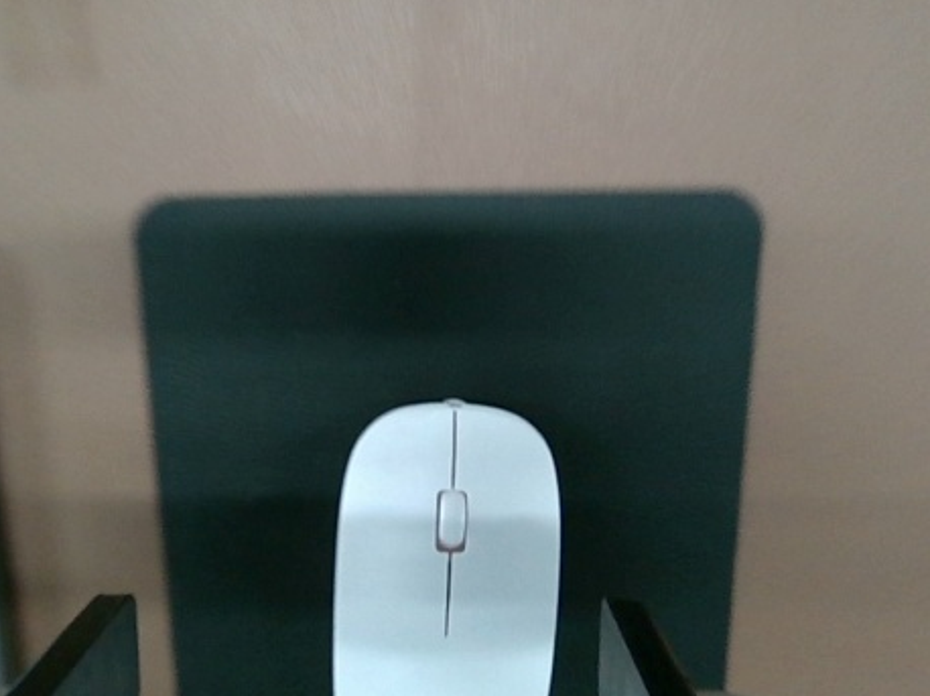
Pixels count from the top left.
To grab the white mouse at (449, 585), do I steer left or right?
right
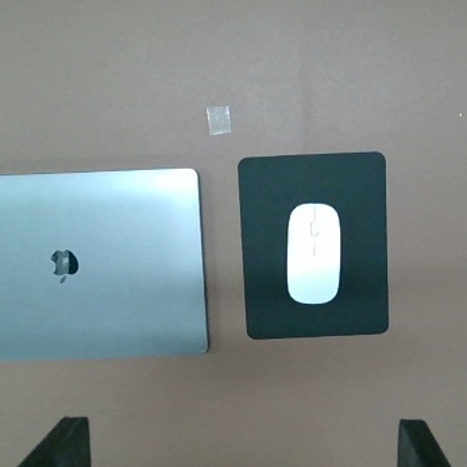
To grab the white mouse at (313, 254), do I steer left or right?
right
